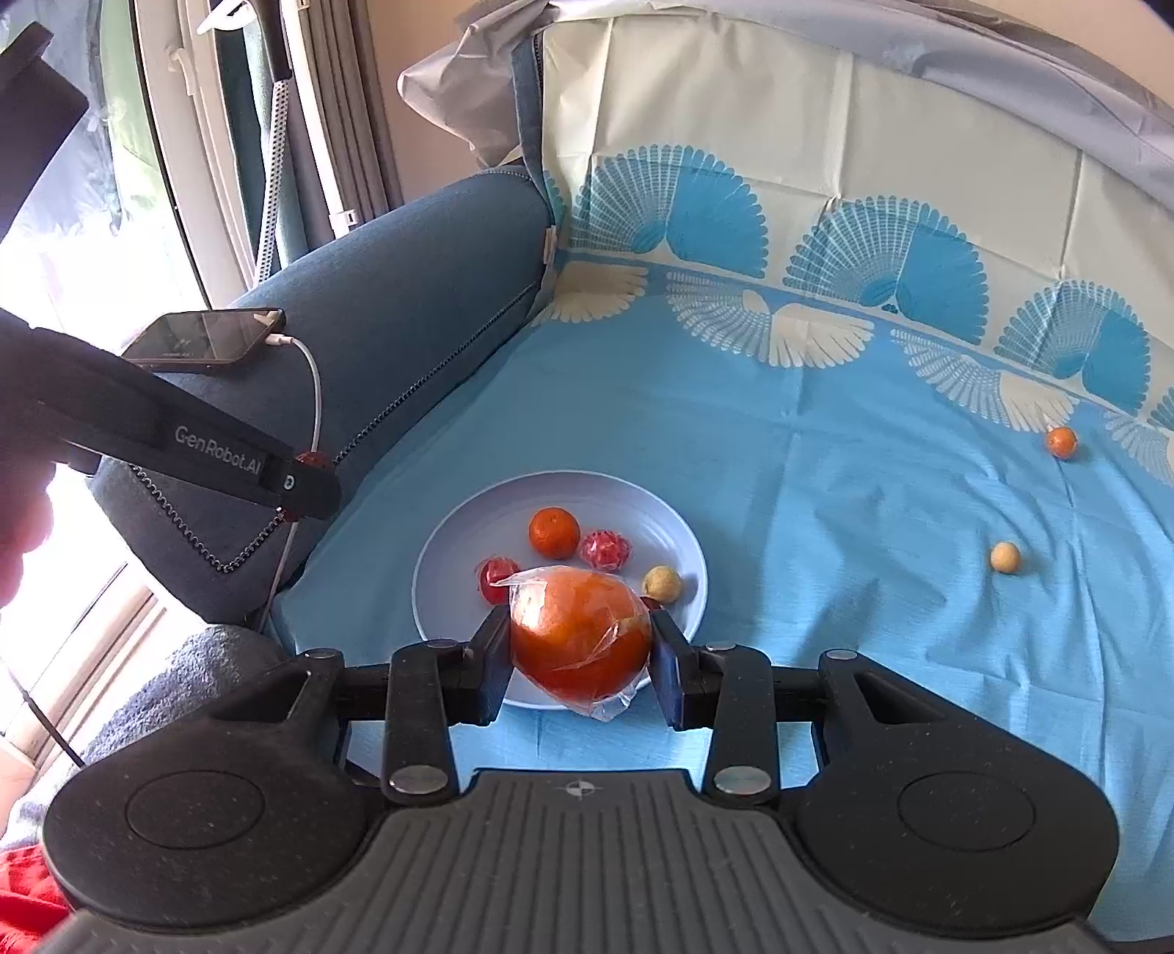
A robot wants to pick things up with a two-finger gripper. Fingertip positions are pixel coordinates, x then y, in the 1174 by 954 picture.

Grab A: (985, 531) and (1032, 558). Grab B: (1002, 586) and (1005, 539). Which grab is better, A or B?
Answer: B

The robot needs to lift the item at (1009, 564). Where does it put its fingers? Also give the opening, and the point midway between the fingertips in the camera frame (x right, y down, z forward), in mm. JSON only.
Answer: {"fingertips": [[980, 545], [1026, 577]], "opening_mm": 53, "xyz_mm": [348, 57, 355]}

